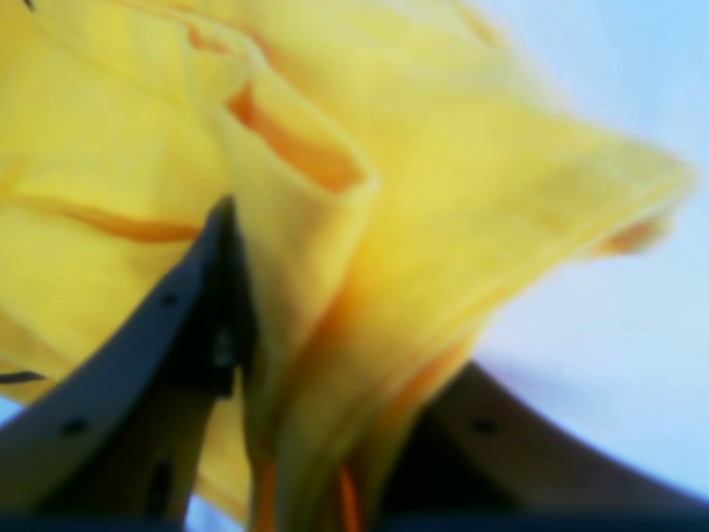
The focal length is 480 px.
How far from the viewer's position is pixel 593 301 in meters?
0.146

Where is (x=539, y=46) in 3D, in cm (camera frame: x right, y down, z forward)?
(5.0, -6.1, 14.1)

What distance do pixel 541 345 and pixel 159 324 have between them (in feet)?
0.373

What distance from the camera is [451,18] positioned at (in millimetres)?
134

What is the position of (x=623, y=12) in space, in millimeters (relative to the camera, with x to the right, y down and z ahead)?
(70, -67, 137)

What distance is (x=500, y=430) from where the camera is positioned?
63 millimetres

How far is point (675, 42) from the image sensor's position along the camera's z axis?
0.135 meters

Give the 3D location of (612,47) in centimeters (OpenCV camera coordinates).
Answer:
(6.8, -5.9, 13.9)

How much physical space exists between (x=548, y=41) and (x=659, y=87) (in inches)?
1.20

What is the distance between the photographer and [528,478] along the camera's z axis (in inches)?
2.13

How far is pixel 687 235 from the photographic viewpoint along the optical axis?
13.9 centimetres

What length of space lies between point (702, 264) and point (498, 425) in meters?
0.105

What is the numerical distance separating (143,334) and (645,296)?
0.429 ft

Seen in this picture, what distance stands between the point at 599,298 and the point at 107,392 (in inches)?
5.16

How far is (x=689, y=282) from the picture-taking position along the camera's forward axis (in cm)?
14.0

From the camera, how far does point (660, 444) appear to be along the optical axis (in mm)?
144

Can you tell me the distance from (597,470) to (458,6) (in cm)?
12.5

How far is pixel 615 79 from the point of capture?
0.456ft
